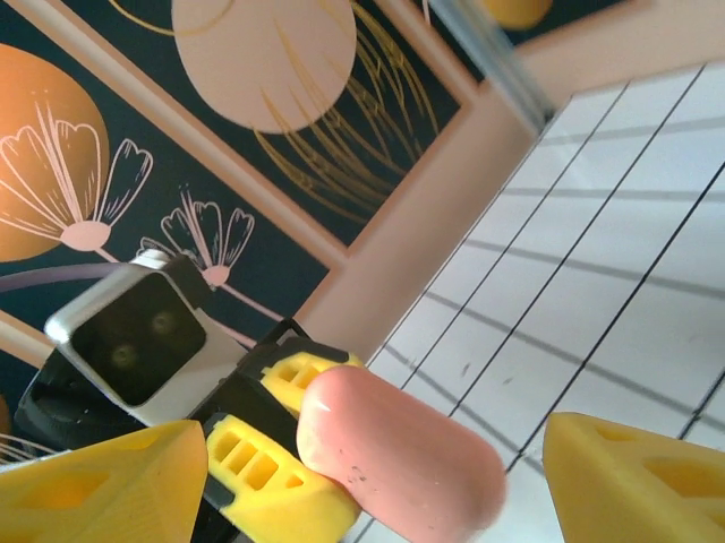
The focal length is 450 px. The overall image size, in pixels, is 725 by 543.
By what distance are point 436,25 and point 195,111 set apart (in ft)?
1.305

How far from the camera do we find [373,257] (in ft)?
2.406

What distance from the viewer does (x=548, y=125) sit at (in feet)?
2.336

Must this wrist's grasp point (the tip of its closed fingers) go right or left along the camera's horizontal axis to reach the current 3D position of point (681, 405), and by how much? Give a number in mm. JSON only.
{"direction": "right", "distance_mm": 235}

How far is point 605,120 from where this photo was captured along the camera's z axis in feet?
2.015

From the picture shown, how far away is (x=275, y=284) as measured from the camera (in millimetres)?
687

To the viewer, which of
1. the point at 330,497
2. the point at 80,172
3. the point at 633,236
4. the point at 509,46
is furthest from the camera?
the point at 509,46

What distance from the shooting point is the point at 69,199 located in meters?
0.567

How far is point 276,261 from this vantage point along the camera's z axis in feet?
2.235

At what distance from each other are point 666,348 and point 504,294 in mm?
202

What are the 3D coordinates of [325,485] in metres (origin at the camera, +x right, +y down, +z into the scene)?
(-0.010, 0.059, 0.126)

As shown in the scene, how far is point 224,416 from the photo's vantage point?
16.6 cm

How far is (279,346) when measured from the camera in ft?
0.629

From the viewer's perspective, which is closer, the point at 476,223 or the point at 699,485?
the point at 699,485

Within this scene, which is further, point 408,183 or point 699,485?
point 408,183

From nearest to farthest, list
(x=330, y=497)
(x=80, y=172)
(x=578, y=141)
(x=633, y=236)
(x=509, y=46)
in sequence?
(x=330, y=497) → (x=633, y=236) → (x=80, y=172) → (x=578, y=141) → (x=509, y=46)

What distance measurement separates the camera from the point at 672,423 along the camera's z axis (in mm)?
326

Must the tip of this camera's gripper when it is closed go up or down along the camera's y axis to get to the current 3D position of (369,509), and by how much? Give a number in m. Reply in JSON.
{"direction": "down", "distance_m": 0.031}

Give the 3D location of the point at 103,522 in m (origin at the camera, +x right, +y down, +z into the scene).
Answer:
(-0.035, 0.033, 0.060)

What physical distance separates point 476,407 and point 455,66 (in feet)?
1.795

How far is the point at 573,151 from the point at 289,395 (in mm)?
604

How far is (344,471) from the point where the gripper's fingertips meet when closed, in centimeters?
3.4

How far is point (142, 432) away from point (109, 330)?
0.287 feet

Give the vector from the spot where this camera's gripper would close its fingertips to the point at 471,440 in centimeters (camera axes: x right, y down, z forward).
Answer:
(2.6, 0.8, 2.2)

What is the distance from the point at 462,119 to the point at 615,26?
0.804 feet

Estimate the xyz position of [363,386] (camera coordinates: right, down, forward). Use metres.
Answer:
(0.000, 0.029, 0.120)

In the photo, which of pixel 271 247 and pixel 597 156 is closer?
pixel 597 156
